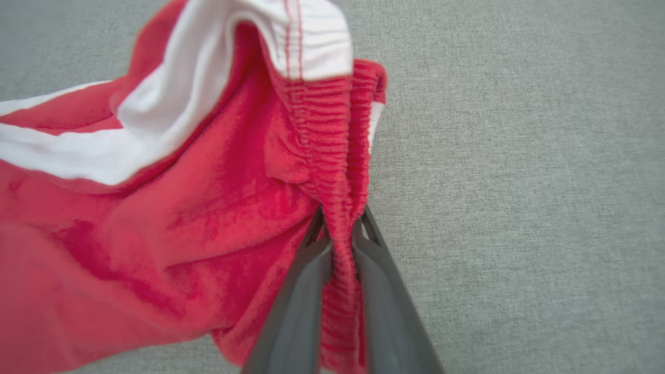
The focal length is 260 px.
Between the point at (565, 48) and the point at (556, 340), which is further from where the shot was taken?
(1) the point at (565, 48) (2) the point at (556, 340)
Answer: 1
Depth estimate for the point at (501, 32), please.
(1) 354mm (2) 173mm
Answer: 2
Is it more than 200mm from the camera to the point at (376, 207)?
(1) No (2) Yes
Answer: 1
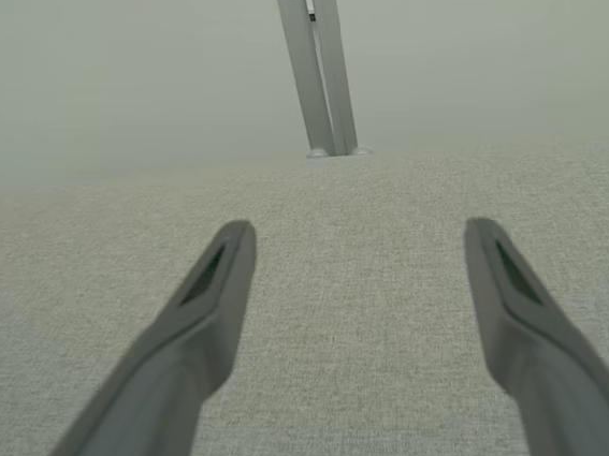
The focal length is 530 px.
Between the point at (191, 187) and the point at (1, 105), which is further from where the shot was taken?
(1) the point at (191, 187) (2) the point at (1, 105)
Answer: 2
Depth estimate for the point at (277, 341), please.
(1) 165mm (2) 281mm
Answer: 2
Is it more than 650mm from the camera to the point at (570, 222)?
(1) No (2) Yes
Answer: 1
